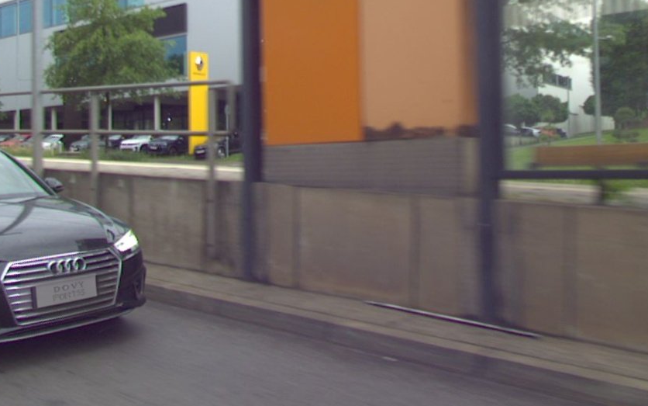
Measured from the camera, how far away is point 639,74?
4573mm

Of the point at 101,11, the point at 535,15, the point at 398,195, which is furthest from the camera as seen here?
the point at 101,11

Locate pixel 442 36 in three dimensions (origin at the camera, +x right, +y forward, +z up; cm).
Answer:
(86, 547, 116)

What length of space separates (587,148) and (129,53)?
38.7m

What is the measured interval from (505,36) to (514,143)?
0.70 meters

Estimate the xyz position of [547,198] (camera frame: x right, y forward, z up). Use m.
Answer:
(1.65, 5.72, 0.04)

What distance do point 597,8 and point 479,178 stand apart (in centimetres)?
142

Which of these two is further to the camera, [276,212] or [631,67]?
[276,212]

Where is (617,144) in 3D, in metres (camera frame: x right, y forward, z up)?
(1.82, 4.78, 0.35)

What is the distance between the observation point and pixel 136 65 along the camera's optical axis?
151 ft

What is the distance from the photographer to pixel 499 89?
204 inches

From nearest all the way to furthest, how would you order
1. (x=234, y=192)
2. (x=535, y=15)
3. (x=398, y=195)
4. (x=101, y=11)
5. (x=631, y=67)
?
(x=631, y=67) < (x=535, y=15) < (x=398, y=195) < (x=234, y=192) < (x=101, y=11)

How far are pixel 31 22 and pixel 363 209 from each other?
530cm

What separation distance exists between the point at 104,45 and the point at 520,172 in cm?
3979

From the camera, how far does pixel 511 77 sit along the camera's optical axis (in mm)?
5086

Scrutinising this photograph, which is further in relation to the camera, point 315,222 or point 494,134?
point 315,222

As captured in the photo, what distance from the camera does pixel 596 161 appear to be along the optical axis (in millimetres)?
4845

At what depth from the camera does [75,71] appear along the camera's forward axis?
136ft

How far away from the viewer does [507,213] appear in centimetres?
516

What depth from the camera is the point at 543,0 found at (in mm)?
4907

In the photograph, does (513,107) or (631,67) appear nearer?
(631,67)

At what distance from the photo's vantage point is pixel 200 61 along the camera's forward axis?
161 feet

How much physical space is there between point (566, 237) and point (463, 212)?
2.56 ft
